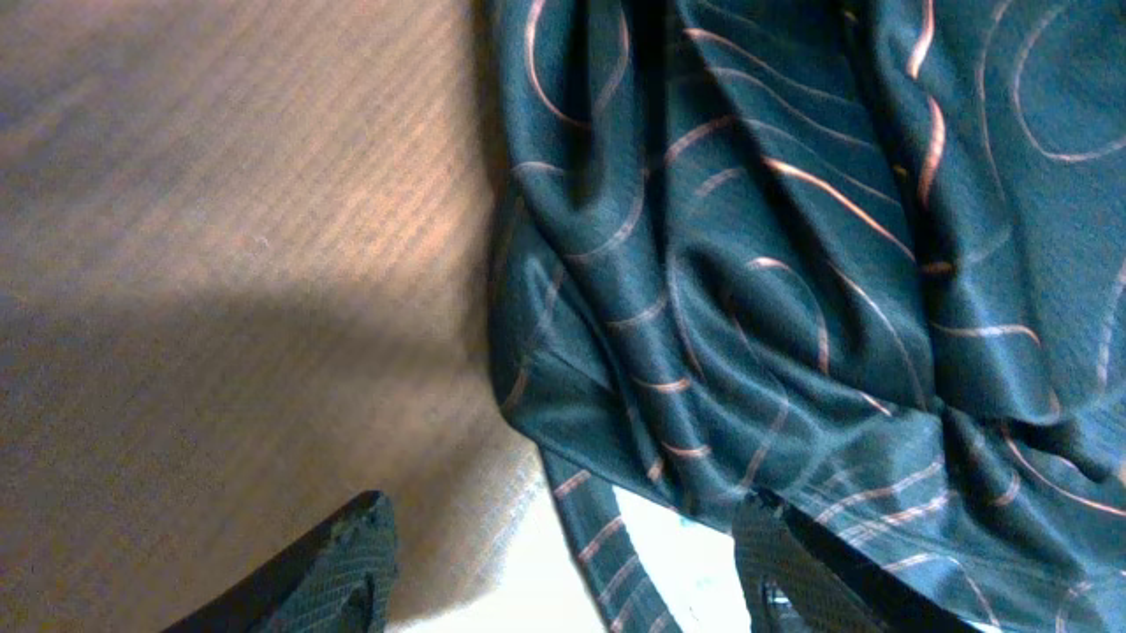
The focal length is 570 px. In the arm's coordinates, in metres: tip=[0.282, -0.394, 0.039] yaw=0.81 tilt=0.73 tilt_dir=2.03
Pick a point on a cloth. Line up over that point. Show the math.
Cloth: at (811, 261)
Where the gripper would land: (507, 496)
Error right in the picture ~ 0.059 m
Error up in the picture ~ 0.053 m
Picture right, in the arm's axes = (cos(yaw), sin(yaw)) = (cos(0.81), sin(0.81)) = (0.689, 0.724)
Picture up, in the arm's axes = (-sin(yaw), cos(yaw)) = (-0.724, 0.689)
Move = error right * picture right + error up * picture up = 0.059 * (0.689, 0.724) + 0.053 * (-0.724, 0.689) = (0.002, 0.079) m
Goal = tip + move = (0.282, -0.394) + (0.002, 0.079) = (0.284, -0.315) m
Distance to move = sqrt(0.002**2 + 0.079**2) = 0.079 m
Already lined up (within 0.02 m)? 0.079 >= 0.02, so no
